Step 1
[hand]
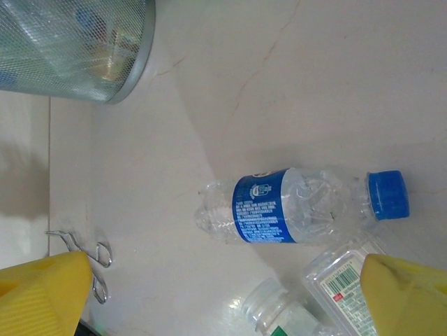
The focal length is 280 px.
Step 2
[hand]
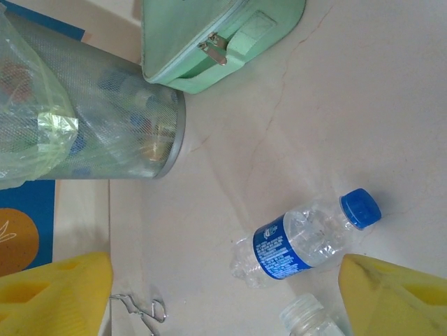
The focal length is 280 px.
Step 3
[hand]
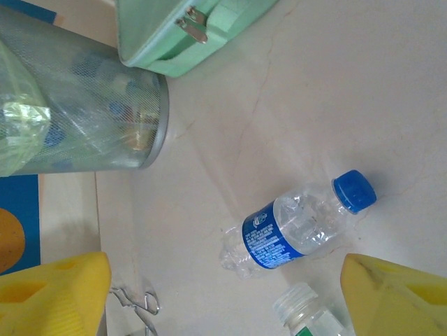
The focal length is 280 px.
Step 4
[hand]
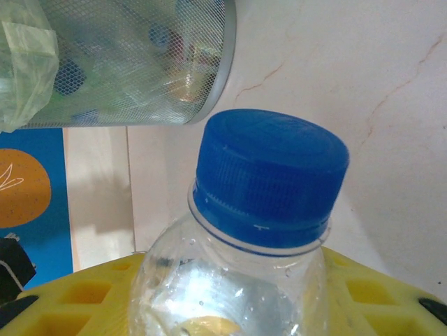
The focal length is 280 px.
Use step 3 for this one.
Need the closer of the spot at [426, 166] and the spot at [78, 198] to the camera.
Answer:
The spot at [426, 166]
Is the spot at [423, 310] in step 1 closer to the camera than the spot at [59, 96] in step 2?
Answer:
Yes
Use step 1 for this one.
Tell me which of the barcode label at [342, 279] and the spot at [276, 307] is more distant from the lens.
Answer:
The spot at [276, 307]
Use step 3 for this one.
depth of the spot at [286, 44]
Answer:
Roughly 29.1cm
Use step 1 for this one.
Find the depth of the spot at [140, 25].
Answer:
Roughly 35.9cm
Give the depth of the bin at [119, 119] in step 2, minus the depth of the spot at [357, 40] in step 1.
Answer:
20.2cm
